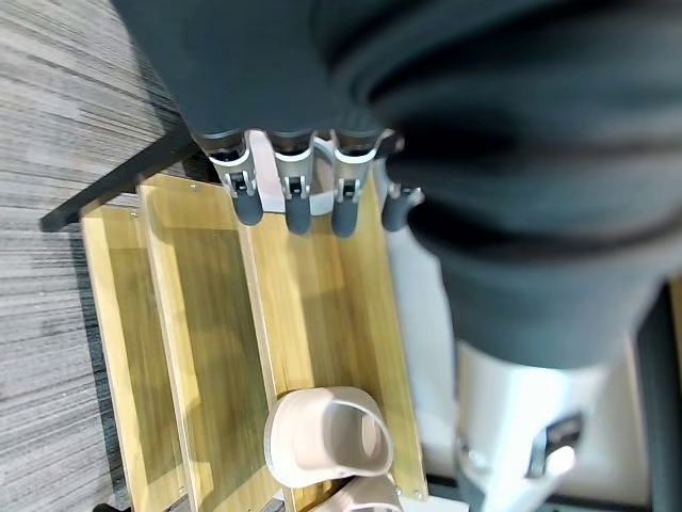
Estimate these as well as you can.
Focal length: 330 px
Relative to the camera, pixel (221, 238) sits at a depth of 55 centimetres.
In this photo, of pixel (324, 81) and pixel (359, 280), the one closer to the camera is pixel (324, 81).
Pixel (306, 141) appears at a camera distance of 13 centimetres.
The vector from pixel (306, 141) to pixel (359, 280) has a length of 43 centimetres.
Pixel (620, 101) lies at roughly 4 centimetres from the camera.
